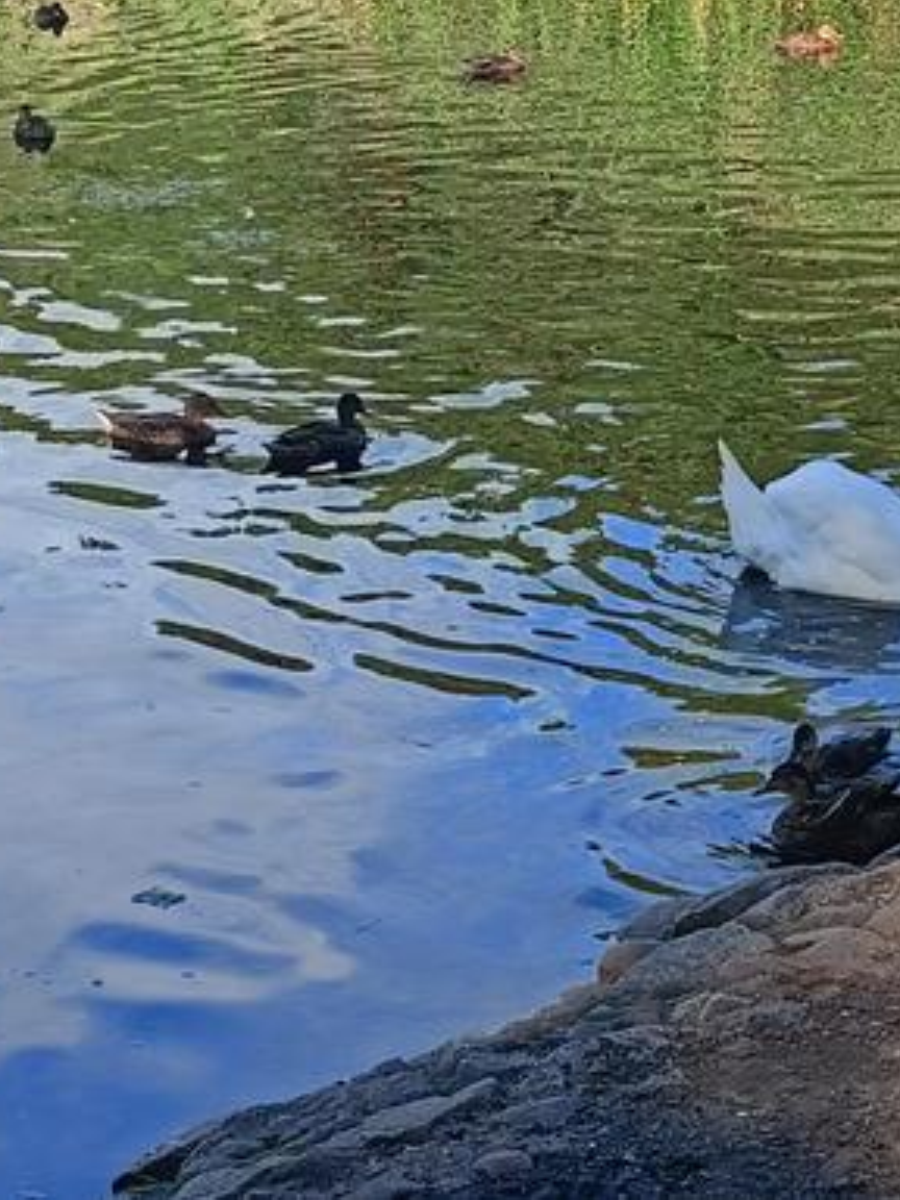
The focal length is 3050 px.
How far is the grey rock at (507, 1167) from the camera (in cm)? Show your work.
Edges: (474, 1166), (533, 1165)
Actual span ≈ 9.8 cm
Span in pixels = √((533 - 474)² + (1166 - 1165)²) = 59 px
Distance = focal length · actual span / span in pixels = 3050 · 9.8 / 59 = 506.6 cm
